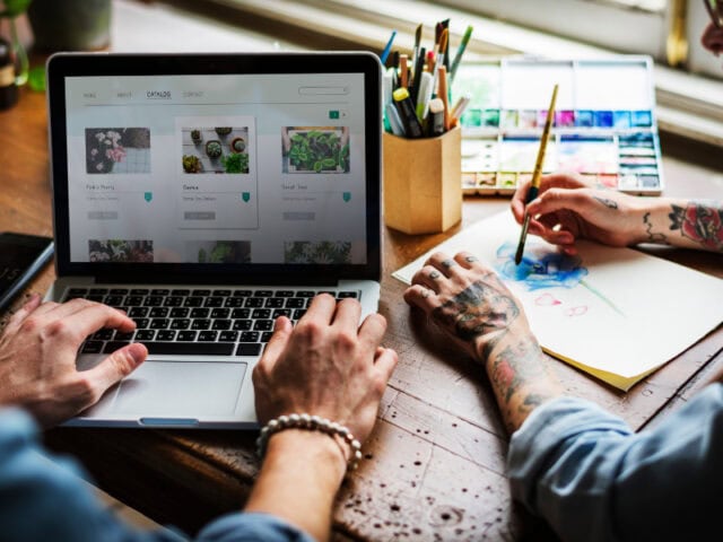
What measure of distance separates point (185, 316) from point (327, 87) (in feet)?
1.00

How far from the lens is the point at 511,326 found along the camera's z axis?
0.95 meters

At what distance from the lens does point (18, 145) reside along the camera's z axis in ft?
4.68

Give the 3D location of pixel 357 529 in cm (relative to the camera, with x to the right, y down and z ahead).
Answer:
(0, 22, 77)

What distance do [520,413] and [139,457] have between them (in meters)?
0.38

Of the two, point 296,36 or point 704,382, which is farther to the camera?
point 296,36

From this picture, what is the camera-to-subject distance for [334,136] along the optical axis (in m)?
1.02

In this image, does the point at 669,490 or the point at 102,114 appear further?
the point at 102,114

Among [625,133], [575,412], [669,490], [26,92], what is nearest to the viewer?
[669,490]

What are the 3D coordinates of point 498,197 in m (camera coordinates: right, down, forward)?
(0.20, -0.11, 1.27)

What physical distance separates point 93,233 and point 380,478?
0.48 metres

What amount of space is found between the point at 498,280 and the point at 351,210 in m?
0.19

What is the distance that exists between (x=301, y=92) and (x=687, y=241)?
0.51 metres

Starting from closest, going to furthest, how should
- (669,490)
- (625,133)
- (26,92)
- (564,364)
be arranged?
1. (669,490)
2. (564,364)
3. (625,133)
4. (26,92)

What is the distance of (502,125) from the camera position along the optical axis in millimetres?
1308

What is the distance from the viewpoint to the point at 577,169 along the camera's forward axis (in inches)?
49.1

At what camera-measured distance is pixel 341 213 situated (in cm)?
104

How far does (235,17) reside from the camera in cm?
181

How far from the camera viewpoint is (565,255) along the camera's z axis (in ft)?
3.65

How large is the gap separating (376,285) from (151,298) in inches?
10.3

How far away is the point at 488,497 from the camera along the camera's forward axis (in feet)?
2.62

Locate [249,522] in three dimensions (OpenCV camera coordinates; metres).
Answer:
(-0.08, 0.18, 0.65)

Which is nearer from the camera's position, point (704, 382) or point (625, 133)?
point (704, 382)
